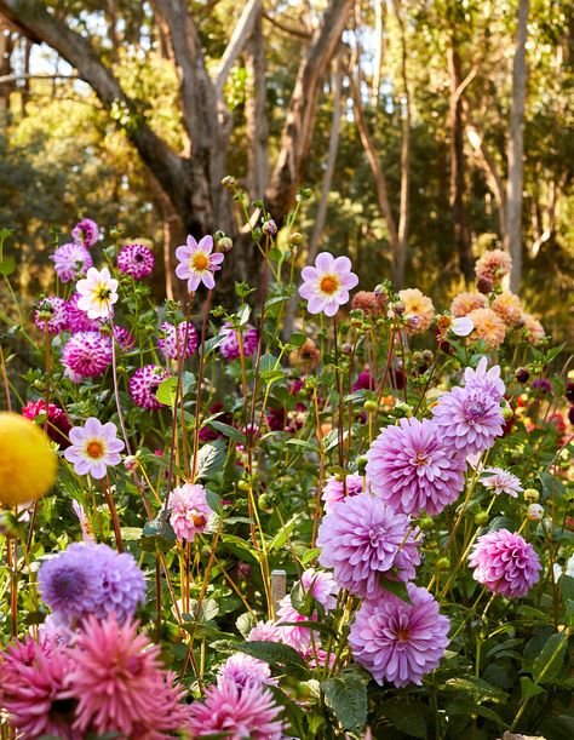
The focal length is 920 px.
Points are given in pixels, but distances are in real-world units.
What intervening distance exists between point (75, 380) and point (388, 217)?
12321 millimetres

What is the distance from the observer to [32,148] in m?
13.6

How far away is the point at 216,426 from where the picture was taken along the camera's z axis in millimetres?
1404

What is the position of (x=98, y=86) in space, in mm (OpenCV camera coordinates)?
(-1470, -2212, 7207)

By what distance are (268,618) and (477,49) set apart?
15.7 meters

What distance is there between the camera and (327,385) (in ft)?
5.87

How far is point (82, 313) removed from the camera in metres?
2.02

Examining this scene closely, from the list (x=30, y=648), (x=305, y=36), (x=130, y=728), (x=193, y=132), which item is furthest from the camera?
(x=305, y=36)

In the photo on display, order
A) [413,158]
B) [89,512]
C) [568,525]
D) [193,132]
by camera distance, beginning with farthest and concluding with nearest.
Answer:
1. [413,158]
2. [193,132]
3. [568,525]
4. [89,512]

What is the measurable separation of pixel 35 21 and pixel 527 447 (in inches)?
236

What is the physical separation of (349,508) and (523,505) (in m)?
0.76

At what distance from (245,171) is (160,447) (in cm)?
1686

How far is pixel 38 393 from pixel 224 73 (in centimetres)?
574

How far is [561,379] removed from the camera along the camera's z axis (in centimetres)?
198

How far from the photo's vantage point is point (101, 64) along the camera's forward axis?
723 cm

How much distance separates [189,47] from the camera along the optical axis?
7.16m

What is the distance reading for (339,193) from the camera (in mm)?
21516

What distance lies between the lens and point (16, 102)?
16609 millimetres

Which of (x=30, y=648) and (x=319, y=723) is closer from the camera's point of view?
(x=30, y=648)

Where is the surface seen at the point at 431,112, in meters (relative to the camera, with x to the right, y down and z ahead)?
(3.02, -5.39, 19.28)

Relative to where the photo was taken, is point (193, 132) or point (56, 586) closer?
point (56, 586)

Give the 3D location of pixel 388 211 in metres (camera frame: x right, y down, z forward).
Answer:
(1.53, -2.40, 13.97)

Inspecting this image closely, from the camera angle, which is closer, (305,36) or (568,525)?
(568,525)
